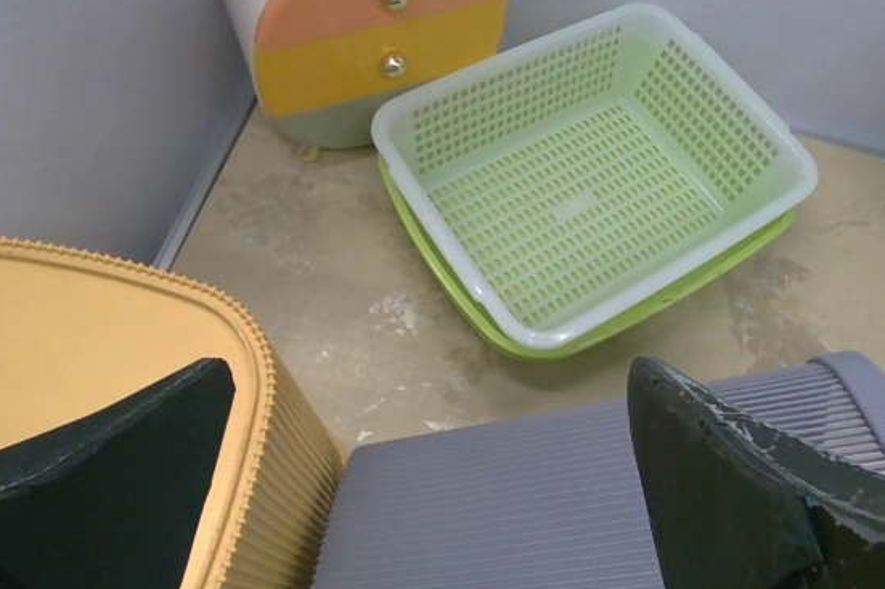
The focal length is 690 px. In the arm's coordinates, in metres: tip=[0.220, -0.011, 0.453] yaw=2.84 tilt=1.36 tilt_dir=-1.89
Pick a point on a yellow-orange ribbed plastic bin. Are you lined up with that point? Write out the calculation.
Yellow-orange ribbed plastic bin: pixel (15, 312)
Going straight down, the gripper lands at: (400, 569)
Error right in the picture ≈ -0.172 m
Error up in the picture ≈ 0.071 m
Picture right, in the arm's axes = (cos(yaw), sin(yaw)) = (cos(2.84), sin(2.84)) = (-0.955, 0.297)
Picture up, in the arm's axes = (-sin(yaw), cos(yaw)) = (-0.297, -0.955)
Move = error right × picture right + error up × picture up = -0.172 × (-0.955, 0.297) + 0.071 × (-0.297, -0.955) = (0.143, -0.119) m
Goal = tip + move = (0.220, -0.011) + (0.143, -0.119) = (0.363, -0.130) m
Distance to move = √(0.143² + (-0.119)²) = 0.186 m
Lined up (within 0.02 m)? 0.186 ≥ 0.02, so no
